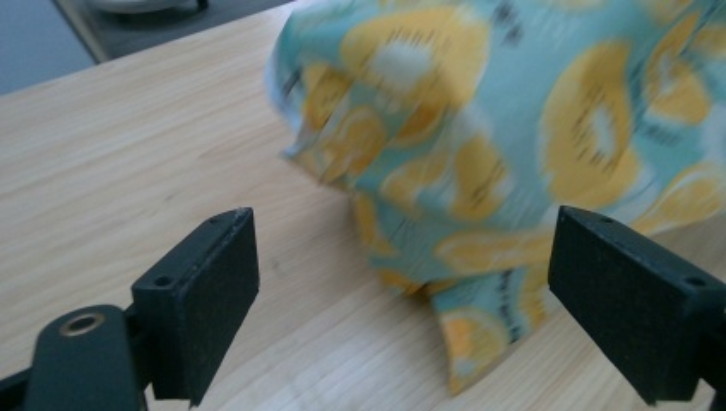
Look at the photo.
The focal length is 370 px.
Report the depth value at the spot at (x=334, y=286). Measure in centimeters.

Around 22.2 cm.

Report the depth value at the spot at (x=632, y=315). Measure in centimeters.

Around 7.2 cm.

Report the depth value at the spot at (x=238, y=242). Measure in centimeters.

Around 8.6 cm.

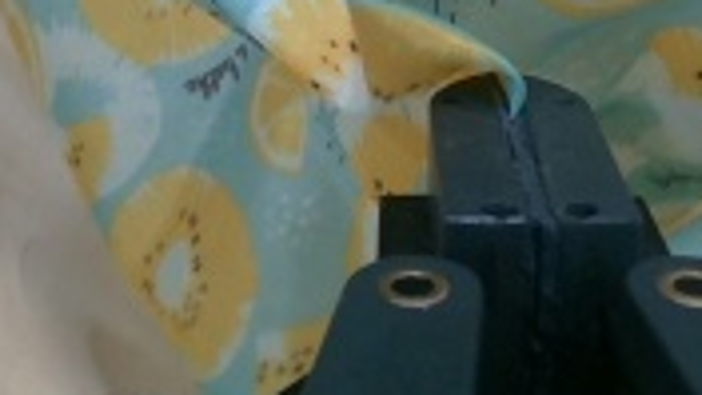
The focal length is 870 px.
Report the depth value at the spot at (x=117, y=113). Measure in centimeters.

Around 20.9 cm.

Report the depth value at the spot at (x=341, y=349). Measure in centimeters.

Around 6.6 cm.

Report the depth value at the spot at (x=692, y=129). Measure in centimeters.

Around 12.8 cm.

